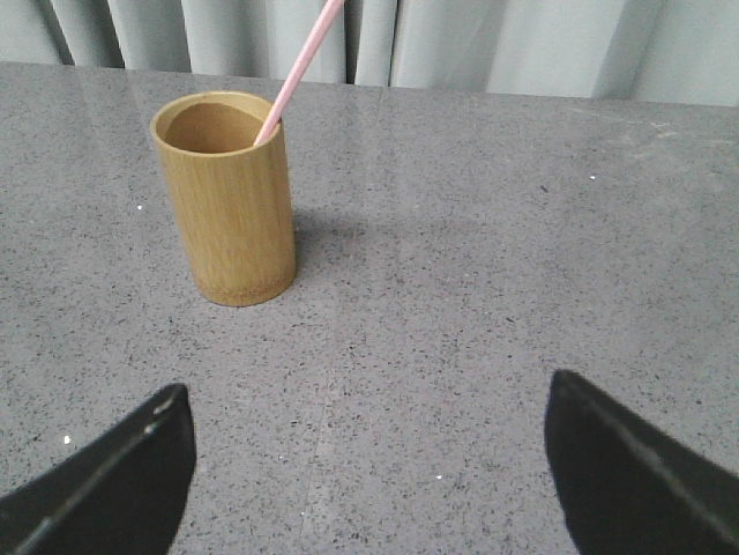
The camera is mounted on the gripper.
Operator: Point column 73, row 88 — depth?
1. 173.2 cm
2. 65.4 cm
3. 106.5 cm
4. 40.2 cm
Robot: 2
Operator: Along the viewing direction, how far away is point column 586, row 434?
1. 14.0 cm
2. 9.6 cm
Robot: 2
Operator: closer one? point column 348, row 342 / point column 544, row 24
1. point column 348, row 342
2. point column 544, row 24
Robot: 1
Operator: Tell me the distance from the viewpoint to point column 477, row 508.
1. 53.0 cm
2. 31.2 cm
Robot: 2
